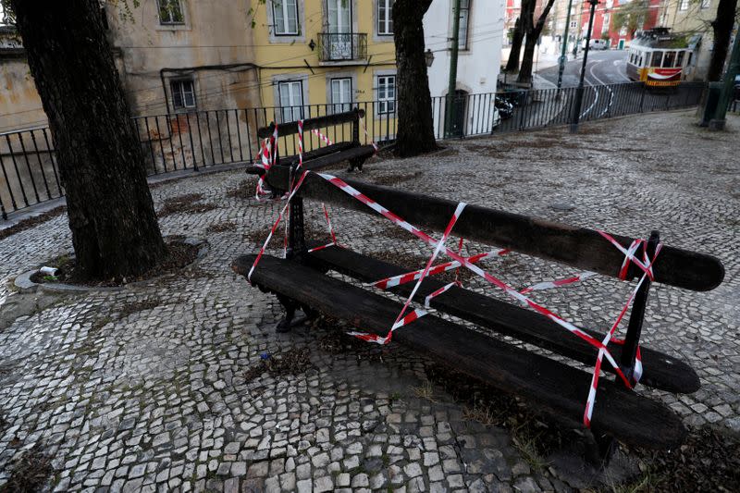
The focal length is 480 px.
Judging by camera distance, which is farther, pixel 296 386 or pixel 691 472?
pixel 296 386

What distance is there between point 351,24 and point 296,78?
3440 mm

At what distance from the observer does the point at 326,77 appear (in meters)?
22.4

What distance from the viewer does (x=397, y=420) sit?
2.89 meters

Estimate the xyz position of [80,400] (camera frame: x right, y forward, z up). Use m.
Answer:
(-1.92, 3.21, -1.02)

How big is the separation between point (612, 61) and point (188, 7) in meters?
53.3

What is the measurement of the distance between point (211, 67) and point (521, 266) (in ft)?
61.1

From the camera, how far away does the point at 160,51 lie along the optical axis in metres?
18.9

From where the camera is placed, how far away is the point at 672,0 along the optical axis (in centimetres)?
5556

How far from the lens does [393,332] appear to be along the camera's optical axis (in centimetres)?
285

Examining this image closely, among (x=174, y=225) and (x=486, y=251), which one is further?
(x=174, y=225)

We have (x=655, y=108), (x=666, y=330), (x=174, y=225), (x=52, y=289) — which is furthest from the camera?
(x=655, y=108)

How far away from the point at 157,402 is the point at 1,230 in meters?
5.53

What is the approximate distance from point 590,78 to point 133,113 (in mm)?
39694

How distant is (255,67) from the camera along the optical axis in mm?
20406

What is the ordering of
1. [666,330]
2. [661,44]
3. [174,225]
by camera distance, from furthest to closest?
[661,44]
[174,225]
[666,330]

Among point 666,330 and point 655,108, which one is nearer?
point 666,330

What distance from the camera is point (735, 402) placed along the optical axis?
3.02 metres

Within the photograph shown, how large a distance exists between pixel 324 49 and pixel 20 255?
18.2 m

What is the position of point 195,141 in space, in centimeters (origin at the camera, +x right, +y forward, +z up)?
(-772, 2142, 467)

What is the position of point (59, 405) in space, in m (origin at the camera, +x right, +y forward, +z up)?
(-2.04, 3.18, -1.04)

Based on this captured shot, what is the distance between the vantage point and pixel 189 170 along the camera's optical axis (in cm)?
1056

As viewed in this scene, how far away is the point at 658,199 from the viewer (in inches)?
299
